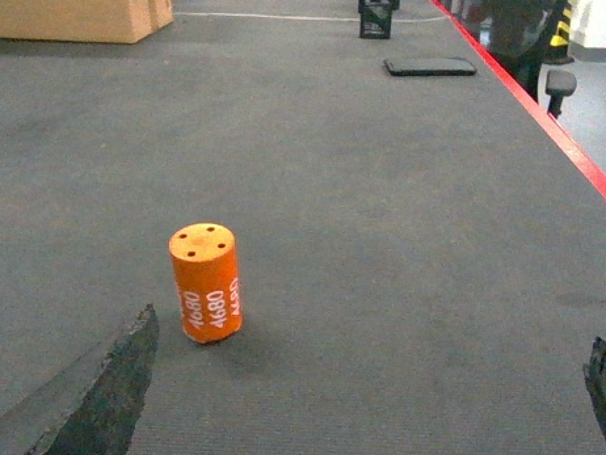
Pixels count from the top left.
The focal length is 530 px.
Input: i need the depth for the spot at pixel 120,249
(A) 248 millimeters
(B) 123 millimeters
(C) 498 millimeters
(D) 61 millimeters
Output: (C) 498 millimeters
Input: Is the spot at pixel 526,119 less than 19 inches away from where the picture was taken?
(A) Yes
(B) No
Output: (B) No
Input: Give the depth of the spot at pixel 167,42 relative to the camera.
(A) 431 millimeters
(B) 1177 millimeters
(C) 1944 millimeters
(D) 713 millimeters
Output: (B) 1177 millimeters
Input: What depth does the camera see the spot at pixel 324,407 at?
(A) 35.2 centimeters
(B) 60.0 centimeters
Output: (A) 35.2 centimeters
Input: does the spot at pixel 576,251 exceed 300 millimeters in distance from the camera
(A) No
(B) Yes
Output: (B) Yes
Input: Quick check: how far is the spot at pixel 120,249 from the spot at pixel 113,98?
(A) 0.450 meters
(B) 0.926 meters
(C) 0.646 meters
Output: (A) 0.450 meters
